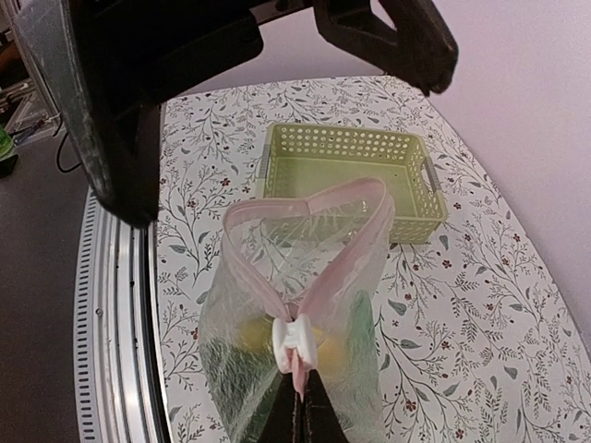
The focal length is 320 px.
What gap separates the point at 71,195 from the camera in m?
0.551

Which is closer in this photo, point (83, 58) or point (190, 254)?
point (83, 58)

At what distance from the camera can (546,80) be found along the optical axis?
41.6 cm

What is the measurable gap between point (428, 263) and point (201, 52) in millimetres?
483

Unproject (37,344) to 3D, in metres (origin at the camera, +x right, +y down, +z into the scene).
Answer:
(-0.427, 0.206, 0.368)

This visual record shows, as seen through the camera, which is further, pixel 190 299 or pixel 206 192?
pixel 206 192

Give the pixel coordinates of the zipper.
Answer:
(319, 198)

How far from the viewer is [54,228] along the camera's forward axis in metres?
0.500

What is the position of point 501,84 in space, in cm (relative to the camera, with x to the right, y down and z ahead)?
(43.5, -28.7, 52.7)

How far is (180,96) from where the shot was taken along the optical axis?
762mm

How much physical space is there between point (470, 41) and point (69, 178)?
3.163 ft

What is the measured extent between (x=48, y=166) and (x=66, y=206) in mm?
182

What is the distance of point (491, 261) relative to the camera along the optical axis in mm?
494

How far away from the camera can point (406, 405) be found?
1.178ft

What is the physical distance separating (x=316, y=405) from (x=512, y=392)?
1.599ft

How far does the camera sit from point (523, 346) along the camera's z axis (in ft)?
1.309

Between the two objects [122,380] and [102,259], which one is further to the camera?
[102,259]

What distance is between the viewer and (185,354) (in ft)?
1.290
